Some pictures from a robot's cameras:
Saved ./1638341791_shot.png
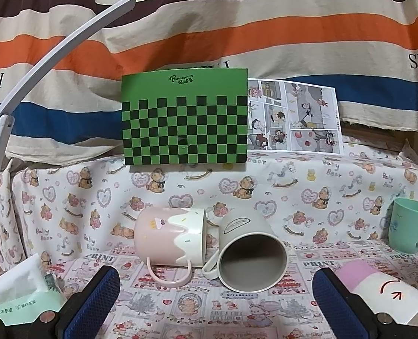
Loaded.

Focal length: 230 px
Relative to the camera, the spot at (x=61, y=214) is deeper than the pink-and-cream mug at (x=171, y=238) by 8.7 cm.
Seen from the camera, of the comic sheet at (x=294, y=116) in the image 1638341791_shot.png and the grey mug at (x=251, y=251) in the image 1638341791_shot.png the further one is the comic sheet.
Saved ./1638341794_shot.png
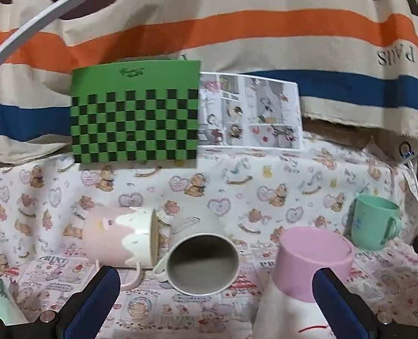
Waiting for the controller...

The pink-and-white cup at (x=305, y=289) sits 13.4 cm from the camera.
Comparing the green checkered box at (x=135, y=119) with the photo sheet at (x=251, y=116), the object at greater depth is the photo sheet.
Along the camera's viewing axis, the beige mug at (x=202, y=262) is 28.3 cm out.
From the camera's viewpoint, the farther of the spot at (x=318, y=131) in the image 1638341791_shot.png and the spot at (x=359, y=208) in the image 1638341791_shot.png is the spot at (x=318, y=131) in the image 1638341791_shot.png.
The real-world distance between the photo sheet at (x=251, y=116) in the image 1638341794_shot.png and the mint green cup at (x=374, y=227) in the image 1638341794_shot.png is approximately 30.8 cm.
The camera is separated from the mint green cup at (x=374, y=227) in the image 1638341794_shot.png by 31.0 cm.
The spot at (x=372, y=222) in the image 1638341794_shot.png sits 31.1 cm from the camera.
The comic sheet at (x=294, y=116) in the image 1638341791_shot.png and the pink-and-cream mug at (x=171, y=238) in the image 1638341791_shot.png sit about 33.1 cm from each other.
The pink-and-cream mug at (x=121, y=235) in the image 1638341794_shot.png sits 24.9 cm from the camera.
